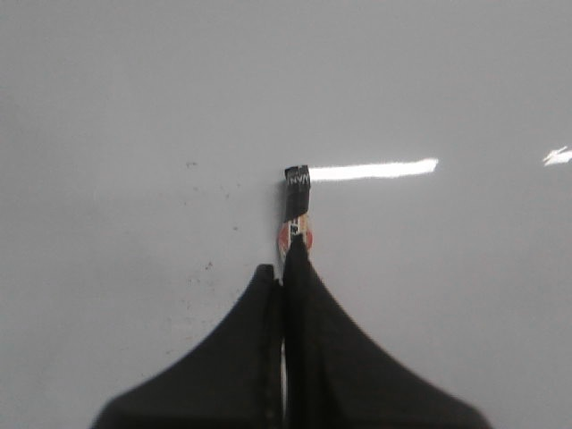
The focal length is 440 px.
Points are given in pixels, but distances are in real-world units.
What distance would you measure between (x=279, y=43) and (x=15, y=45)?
0.224m

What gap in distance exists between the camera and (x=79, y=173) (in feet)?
1.251

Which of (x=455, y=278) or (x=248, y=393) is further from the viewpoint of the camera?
(x=455, y=278)

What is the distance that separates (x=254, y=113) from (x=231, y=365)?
331 millimetres

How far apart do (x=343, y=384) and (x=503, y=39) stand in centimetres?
40.5

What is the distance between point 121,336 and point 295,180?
204 mm

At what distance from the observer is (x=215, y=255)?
0.388 meters

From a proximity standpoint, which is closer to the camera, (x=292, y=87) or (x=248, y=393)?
(x=248, y=393)

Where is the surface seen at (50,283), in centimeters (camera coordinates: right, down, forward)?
(-20.4, 7.5, 38.4)

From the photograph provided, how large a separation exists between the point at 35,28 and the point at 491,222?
0.429m

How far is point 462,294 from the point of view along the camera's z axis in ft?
1.303

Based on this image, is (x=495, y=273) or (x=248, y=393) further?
(x=495, y=273)

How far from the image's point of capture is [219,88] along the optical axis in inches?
15.06

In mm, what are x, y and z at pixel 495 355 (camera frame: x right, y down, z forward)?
(187, 142, 399)

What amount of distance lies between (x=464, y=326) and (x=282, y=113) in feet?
0.818

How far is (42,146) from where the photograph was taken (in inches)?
14.94

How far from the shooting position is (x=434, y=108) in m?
0.389

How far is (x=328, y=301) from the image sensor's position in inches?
3.73

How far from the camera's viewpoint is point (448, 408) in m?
0.059

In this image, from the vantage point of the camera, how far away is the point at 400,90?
0.387 meters

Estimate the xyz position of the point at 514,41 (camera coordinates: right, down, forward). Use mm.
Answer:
(198, -135, 387)
